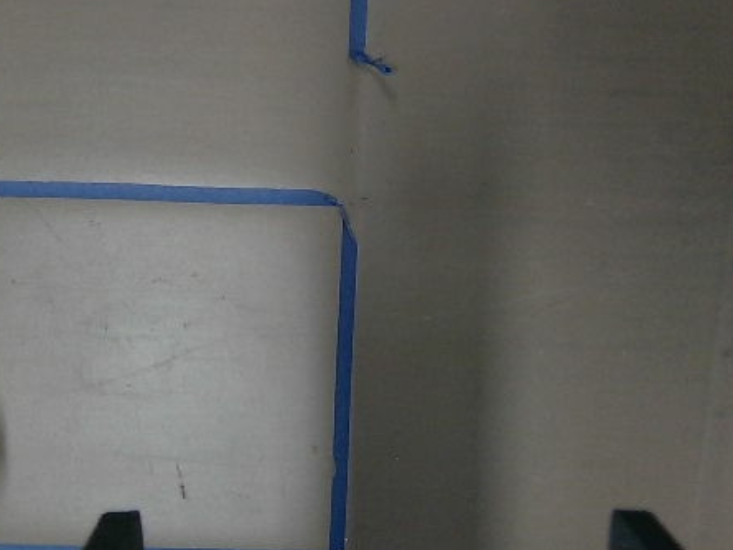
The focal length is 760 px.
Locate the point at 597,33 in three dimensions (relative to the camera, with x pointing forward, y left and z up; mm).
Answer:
(462, -138, 145)

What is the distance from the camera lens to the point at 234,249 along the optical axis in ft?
1.541

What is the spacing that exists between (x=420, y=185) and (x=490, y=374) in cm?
12.9

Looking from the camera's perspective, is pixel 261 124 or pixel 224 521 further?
pixel 224 521

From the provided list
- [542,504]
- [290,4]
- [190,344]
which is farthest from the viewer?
[542,504]

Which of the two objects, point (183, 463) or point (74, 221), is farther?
point (183, 463)

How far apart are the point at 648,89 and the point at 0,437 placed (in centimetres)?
46.0

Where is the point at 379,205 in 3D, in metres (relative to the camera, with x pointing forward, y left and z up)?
(0.471, -0.008, 0.043)

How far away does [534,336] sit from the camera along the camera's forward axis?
49.3 centimetres

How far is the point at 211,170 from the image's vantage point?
18.12 inches

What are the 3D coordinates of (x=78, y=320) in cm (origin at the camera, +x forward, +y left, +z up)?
(47.1, 18.1, -2.8)

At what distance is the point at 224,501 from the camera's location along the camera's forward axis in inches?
19.63

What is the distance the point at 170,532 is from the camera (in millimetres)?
500

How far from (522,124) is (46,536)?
403 mm

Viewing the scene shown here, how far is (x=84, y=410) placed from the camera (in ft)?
1.581

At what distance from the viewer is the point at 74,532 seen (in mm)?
496

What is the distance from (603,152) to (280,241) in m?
0.205

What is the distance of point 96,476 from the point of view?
0.490m

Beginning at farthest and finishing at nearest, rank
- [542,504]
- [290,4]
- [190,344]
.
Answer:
[542,504] → [190,344] → [290,4]

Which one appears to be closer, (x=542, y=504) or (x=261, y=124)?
(x=261, y=124)

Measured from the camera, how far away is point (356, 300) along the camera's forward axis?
1.577 feet

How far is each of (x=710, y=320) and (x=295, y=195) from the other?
27.5 cm
